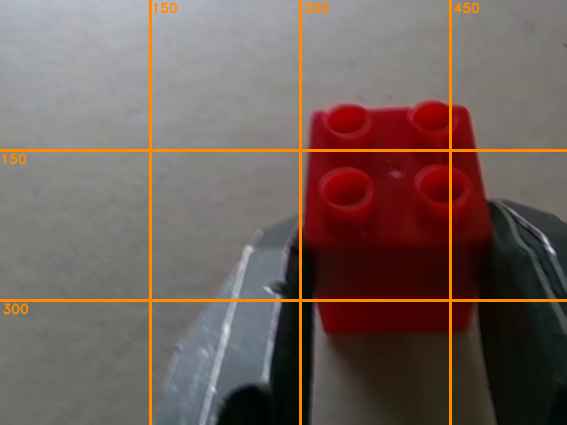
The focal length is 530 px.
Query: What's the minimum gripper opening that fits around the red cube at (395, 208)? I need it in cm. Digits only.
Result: 2.9
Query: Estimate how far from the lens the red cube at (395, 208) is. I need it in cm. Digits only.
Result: 8.5
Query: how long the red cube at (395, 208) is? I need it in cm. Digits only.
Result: 4.2
